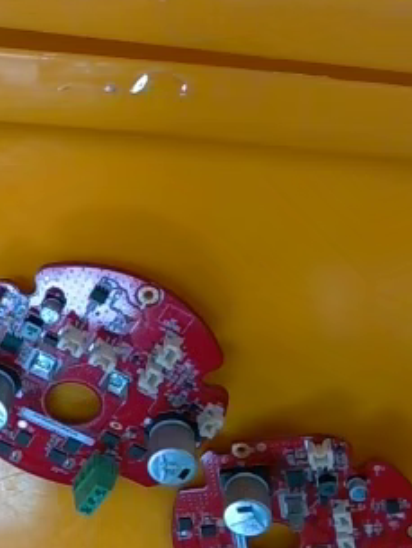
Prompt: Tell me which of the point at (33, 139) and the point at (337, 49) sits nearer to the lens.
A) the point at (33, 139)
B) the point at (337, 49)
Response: B)

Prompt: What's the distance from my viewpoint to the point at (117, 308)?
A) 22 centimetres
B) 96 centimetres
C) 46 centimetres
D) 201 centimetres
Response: A)

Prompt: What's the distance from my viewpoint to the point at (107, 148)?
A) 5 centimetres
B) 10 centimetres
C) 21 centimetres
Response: C)

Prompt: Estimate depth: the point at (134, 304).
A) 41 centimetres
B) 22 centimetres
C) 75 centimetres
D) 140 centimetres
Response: B)

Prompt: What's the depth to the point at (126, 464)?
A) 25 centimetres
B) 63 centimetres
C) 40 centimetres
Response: A)

